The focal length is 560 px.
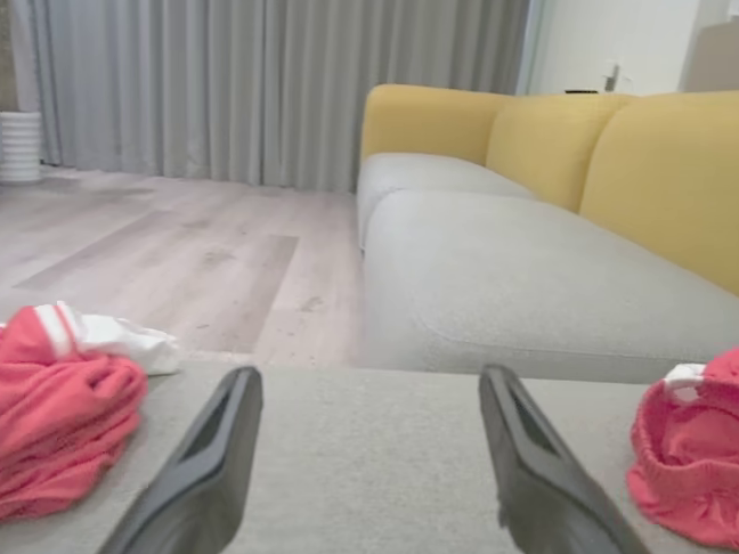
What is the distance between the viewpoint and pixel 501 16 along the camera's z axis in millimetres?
3484

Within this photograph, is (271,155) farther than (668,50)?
Yes

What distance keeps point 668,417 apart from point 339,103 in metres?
3.483

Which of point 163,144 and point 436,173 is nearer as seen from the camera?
point 436,173

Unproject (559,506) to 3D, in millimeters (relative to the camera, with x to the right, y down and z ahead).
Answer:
(26, 31, 72)

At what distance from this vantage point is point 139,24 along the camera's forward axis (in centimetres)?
340.1

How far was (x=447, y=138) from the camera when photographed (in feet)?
9.221

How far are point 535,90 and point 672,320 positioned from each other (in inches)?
108.12

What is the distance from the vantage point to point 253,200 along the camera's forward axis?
311.3 cm

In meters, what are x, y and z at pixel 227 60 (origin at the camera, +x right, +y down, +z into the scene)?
(-0.848, -1.285, 3.476)

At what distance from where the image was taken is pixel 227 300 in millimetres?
1616

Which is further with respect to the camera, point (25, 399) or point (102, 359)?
point (102, 359)

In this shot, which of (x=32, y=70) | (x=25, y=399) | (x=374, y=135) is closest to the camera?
(x=25, y=399)

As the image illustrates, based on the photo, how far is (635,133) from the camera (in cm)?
140.9

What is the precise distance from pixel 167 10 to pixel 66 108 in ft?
2.794

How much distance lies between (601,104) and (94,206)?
2135 mm

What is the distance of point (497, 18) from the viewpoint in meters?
3.486

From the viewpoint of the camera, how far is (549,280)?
0.775 m

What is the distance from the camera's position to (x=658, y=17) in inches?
76.64

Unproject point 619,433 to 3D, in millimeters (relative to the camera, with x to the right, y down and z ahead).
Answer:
(167, 104, 362)

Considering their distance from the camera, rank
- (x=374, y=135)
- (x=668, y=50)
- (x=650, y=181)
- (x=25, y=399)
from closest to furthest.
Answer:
(x=25, y=399) < (x=650, y=181) < (x=668, y=50) < (x=374, y=135)

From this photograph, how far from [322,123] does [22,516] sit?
351.3 centimetres

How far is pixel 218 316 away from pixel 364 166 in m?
1.481
